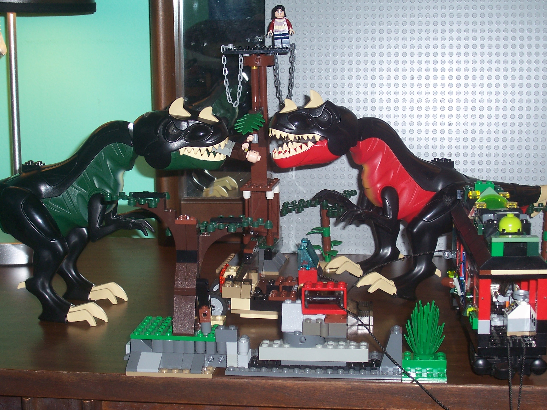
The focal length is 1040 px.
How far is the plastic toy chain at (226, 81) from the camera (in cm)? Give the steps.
Edge pixels: (231, 44), (235, 107)
Physical size ≈ 6.4 cm
Size in pixels = √((235 − 231)² + (107 − 44)²) = 63 px
Depth = focal length × physical size ÷ size in pixels = 1040 × 6.4 ÷ 63 = 105.7 cm
